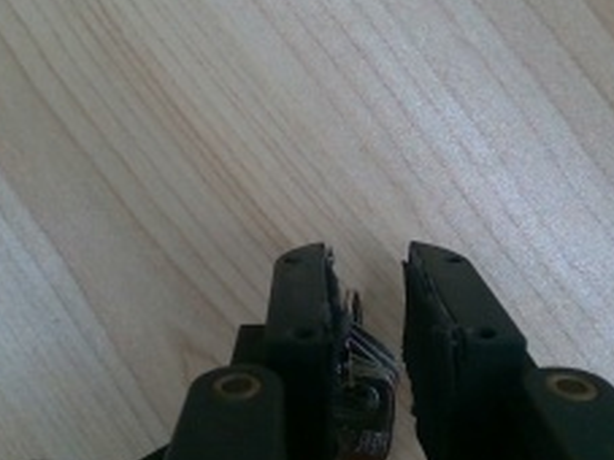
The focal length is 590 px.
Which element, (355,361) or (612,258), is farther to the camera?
(612,258)

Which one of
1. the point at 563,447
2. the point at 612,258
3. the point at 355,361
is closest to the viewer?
the point at 563,447

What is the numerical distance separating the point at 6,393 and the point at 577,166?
132 millimetres

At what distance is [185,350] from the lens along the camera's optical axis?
0.126 metres

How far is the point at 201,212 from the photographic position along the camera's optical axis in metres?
0.127

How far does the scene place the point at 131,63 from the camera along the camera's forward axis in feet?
0.427

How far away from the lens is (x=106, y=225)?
0.422 feet

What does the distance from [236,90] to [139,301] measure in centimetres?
5.0

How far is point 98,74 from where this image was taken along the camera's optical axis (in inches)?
5.14

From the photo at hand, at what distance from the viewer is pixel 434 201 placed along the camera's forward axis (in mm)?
123

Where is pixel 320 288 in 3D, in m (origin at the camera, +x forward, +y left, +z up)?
(0.086, -0.002, -0.009)

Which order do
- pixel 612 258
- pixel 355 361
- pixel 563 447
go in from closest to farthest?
pixel 563 447, pixel 355 361, pixel 612 258

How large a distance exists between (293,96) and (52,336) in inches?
2.92

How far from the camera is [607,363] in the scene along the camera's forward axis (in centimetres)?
11.8

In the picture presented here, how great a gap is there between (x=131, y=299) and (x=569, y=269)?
93 millimetres

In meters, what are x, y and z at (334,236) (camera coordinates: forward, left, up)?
(0.124, -0.006, -0.002)

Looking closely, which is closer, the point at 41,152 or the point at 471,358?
the point at 471,358

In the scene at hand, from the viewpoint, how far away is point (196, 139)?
0.420 feet

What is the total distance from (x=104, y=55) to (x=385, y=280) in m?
0.078

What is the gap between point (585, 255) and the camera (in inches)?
4.71

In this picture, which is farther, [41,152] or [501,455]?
[41,152]

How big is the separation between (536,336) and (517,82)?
0.053m

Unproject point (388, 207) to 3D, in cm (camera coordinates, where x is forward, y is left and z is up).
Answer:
(12.4, -1.7, 0.5)
